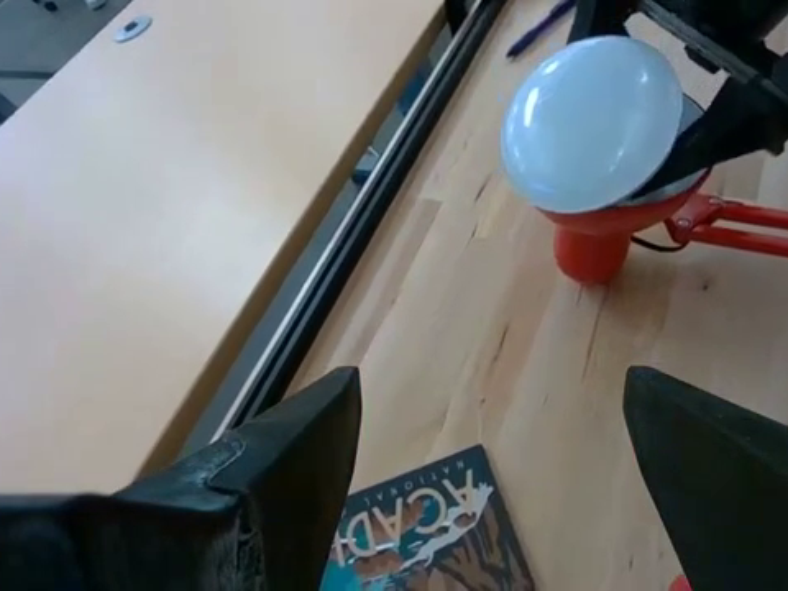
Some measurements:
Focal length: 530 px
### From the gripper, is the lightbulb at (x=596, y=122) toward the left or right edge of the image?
right

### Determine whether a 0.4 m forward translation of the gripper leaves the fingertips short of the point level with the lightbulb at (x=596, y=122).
no

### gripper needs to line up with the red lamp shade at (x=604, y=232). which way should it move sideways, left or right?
right

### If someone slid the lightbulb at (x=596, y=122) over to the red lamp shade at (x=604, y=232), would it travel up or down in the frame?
down

